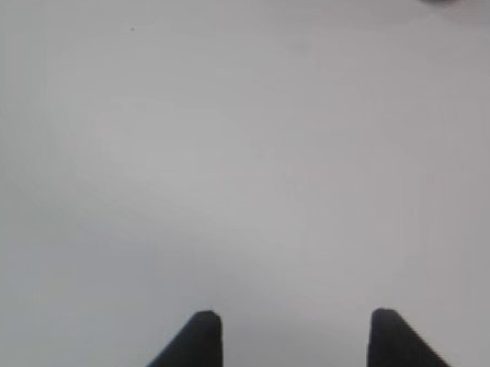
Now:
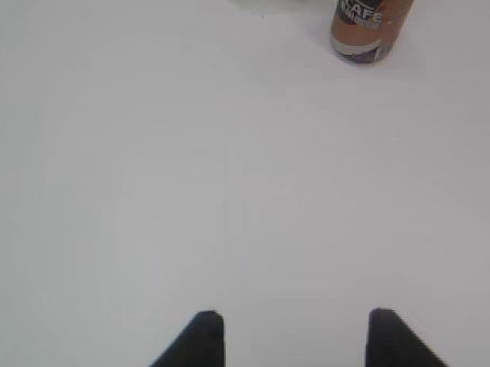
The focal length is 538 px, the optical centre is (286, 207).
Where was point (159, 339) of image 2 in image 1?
out of view
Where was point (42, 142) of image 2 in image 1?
out of view
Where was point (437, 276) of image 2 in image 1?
out of view
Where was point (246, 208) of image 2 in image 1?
[251, 234]
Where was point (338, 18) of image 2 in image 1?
out of view
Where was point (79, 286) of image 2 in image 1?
[15, 348]
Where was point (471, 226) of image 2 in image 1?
out of view
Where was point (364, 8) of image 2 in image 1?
out of view
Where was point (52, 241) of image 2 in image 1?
out of view
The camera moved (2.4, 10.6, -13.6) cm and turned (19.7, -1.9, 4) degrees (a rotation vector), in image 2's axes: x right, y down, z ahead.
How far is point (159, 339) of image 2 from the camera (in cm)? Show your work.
Same point in image 1: out of view, so can't triangulate
Depth by eye ≈ 35.2 cm
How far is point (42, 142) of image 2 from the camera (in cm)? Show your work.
Same point in image 1: out of view, so can't triangulate
Depth by eye ≈ 39.3 cm
